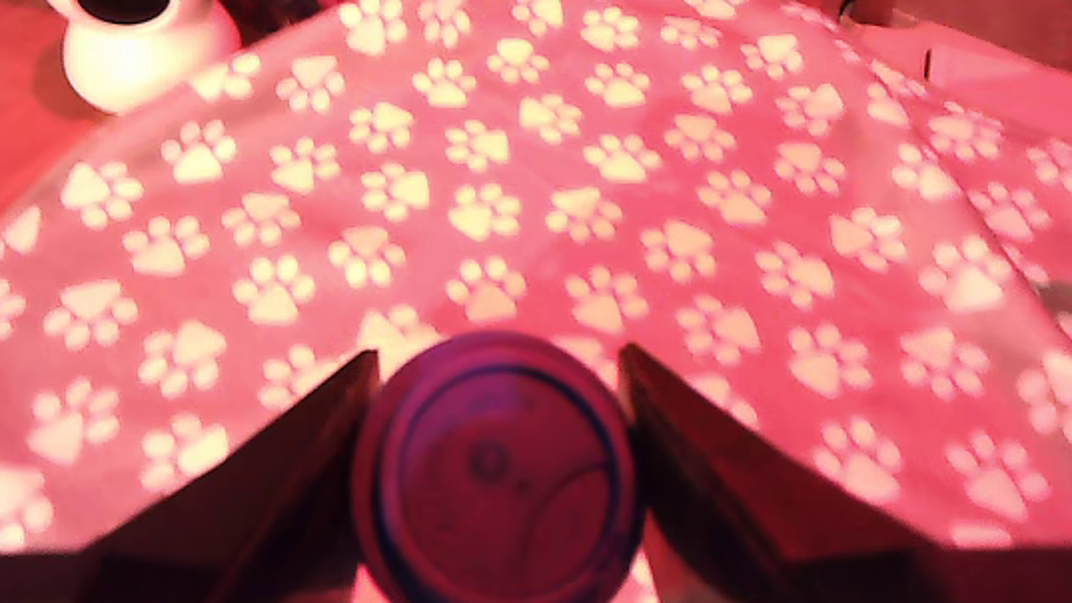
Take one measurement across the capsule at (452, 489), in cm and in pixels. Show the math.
True size ≈ 3.4 cm
Opposite edges: (350, 489), (637, 489)
Apparent size = 637 − 350 = 287 px
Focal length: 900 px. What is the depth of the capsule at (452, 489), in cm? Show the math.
Depth = focal length × true size ÷ apparent size = 900 × 3.4 ÷ 287 = 10.7 cm
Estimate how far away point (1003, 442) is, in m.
0.339
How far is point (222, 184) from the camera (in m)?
0.416
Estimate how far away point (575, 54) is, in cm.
48.2
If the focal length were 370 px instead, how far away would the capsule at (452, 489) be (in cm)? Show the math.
Depth = focal length × true size ÷ apparent size = 370 × 3.4 ÷ 287 = 4.4 cm
